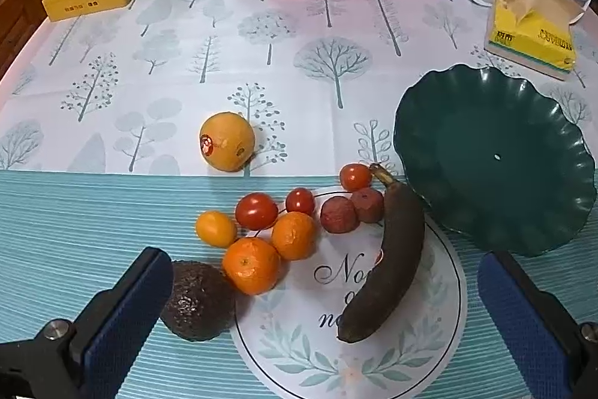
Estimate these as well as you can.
Which is at less depth: the large yellow citrus seen at (225, 132) or the dark avocado seen at (198, 311)? Answer: The dark avocado.
How much jaw opening does the large yellow citrus seen at (225, 132) require? I need it in centimeters. Answer: 5.0 cm.
Between the dark avocado seen at (198, 311) and the large yellow citrus seen at (225, 132), what's the distance? I need it in centimeters. Answer: 15.6 cm.
